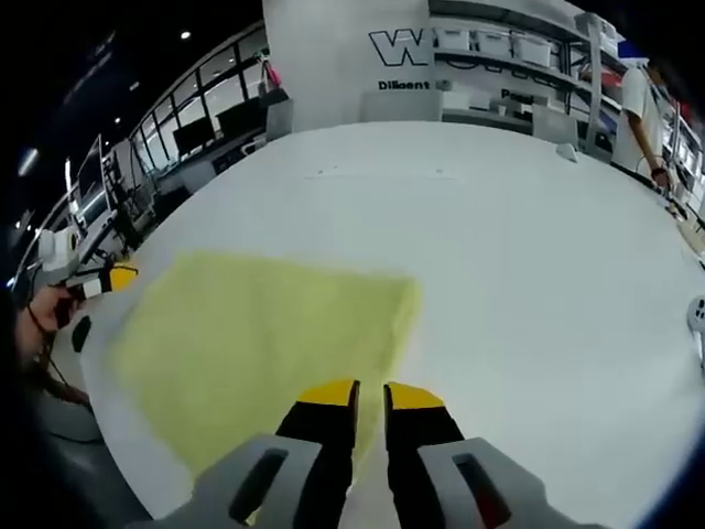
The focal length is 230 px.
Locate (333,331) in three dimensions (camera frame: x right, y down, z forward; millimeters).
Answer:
(-25, 43, 175)

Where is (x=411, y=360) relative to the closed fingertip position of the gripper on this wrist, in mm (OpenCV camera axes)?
(21, 3, 23)

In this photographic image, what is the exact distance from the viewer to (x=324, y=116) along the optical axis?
2146 mm

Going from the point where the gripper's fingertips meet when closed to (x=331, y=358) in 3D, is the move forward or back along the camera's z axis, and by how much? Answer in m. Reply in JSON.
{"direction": "forward", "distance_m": 0.031}

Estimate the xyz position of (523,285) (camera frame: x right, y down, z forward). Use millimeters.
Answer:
(145, 9, 178)

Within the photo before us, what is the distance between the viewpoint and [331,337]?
0.561 feet

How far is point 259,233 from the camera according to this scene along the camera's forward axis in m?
0.297

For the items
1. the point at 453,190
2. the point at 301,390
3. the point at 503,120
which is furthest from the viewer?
the point at 503,120

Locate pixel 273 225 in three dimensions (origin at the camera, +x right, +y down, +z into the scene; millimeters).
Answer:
(-128, -71, 303)

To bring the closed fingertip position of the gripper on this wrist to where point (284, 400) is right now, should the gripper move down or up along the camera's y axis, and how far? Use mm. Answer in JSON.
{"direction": "down", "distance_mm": 32}

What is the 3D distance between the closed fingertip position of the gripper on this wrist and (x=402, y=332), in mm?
45

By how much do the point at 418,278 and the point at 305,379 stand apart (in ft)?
0.413

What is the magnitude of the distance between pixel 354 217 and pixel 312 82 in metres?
2.624

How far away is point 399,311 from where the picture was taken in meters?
0.180

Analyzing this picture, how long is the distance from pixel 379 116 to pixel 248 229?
105.5 cm

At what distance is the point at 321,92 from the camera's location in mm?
1926

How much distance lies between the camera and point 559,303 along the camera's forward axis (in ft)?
0.514

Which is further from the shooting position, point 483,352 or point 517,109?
point 517,109

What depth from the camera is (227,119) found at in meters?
2.464

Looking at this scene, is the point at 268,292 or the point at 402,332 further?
the point at 268,292

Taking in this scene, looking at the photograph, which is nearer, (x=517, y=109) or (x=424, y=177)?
(x=424, y=177)

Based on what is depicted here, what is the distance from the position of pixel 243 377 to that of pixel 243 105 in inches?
143.67

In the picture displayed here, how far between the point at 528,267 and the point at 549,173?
36.6 centimetres

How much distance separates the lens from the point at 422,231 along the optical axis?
24.8cm

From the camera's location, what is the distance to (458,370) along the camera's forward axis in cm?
14.0

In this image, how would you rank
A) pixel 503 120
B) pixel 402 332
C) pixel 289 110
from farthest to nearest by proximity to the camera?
1. pixel 289 110
2. pixel 503 120
3. pixel 402 332

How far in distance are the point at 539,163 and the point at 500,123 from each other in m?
1.546
